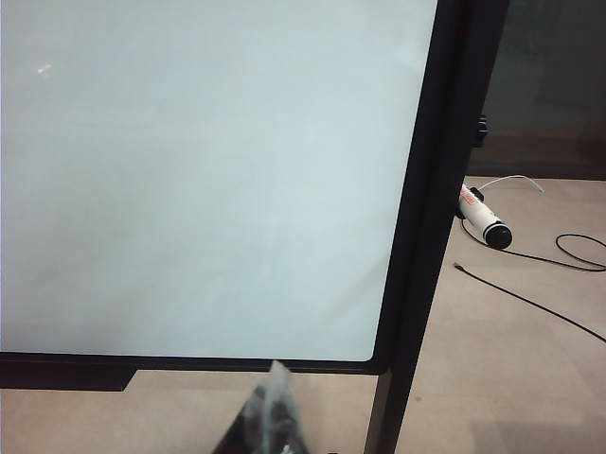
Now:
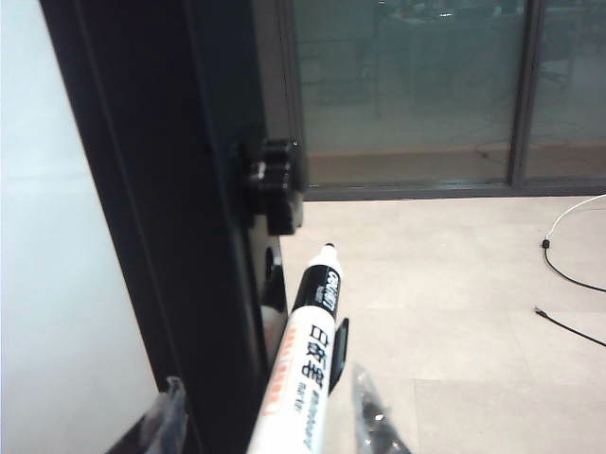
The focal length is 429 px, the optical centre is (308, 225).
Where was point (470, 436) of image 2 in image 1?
hidden
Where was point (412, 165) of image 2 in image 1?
hidden
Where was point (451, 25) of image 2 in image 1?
hidden
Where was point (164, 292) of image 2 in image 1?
[439, 160]
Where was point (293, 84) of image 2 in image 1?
hidden
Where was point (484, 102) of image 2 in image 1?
hidden
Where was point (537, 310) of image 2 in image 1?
[456, 265]
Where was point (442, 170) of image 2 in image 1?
hidden
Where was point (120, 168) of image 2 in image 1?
[444, 118]
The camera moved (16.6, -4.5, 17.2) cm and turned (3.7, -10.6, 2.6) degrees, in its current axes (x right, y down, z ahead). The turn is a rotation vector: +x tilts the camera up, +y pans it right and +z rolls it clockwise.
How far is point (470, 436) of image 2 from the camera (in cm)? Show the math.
Match in image 1: hidden, so can't triangulate
Depth ≈ 102.1 cm
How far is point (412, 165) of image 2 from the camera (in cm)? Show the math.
Match in image 1: hidden, so can't triangulate
Depth ≈ 219.9 cm
